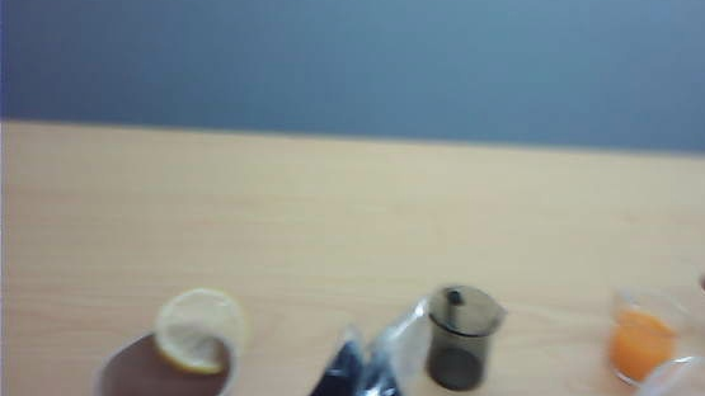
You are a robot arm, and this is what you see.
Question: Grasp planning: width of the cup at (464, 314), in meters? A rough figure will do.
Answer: Somewhere near 0.05 m.

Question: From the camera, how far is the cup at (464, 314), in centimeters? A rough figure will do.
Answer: The cup at (464, 314) sits about 46 cm away.

